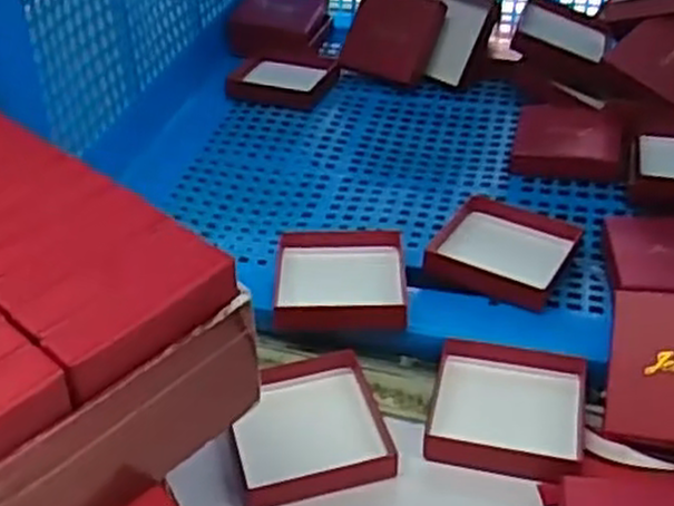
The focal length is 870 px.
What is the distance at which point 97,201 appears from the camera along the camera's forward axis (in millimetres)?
423

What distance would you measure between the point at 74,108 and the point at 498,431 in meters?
0.39

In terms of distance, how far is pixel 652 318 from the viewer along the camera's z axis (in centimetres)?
53.0

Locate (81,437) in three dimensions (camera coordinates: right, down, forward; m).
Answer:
(-0.103, 0.074, 0.348)

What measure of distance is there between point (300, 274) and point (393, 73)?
0.34 meters

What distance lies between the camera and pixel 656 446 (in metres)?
0.52

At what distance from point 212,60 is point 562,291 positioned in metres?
0.44

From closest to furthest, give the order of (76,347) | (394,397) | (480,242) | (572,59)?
(76,347)
(394,397)
(480,242)
(572,59)

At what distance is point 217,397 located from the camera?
0.41 meters

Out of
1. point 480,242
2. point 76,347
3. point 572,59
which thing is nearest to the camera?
point 76,347

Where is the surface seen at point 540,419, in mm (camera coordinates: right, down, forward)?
(126, 103, 544)

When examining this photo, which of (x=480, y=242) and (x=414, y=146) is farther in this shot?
(x=414, y=146)

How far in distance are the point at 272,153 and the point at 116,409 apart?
463 millimetres

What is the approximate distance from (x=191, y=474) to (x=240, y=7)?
59.5 centimetres

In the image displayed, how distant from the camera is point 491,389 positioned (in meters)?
0.56

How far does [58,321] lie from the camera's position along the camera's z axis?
351 mm

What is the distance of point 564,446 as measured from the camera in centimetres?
52.6

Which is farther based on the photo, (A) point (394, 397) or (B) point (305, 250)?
(B) point (305, 250)

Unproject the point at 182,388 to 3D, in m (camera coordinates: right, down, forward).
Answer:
(-0.069, 0.060, 0.384)

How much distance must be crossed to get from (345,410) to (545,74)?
0.41 m

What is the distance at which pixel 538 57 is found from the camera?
82.4 centimetres

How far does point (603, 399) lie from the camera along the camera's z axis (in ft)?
1.76

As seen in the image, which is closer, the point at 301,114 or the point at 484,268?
the point at 484,268
